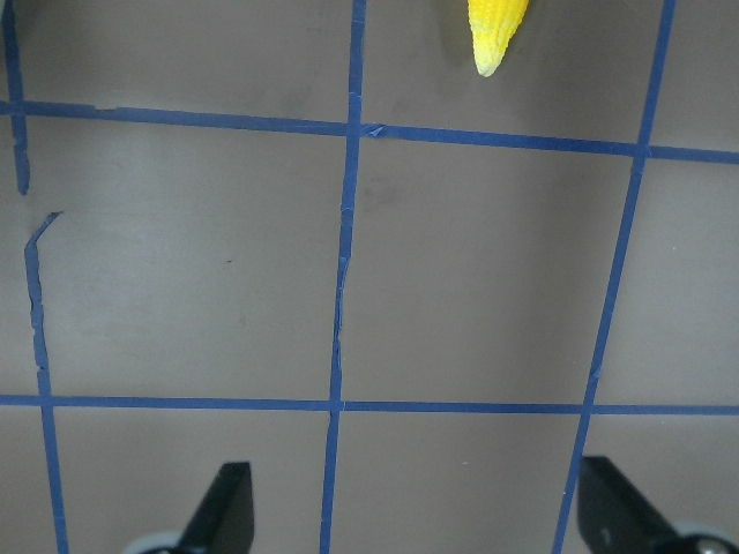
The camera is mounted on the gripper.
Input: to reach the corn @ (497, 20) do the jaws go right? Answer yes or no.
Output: Yes.
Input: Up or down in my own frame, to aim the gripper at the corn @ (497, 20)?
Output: up
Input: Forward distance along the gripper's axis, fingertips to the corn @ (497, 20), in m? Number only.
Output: 0.228
